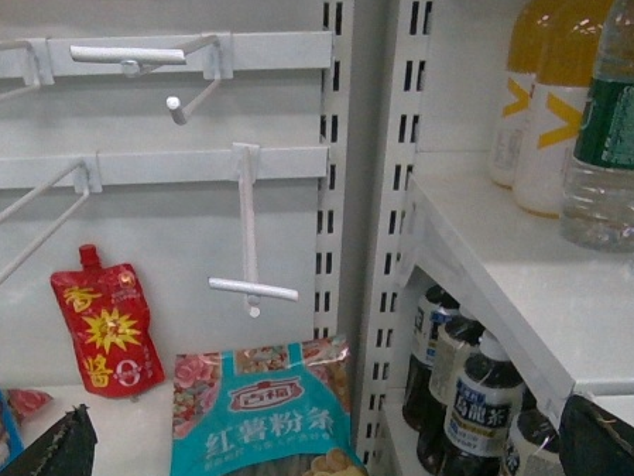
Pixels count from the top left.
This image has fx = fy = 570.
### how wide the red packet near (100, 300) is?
approx. 87 mm

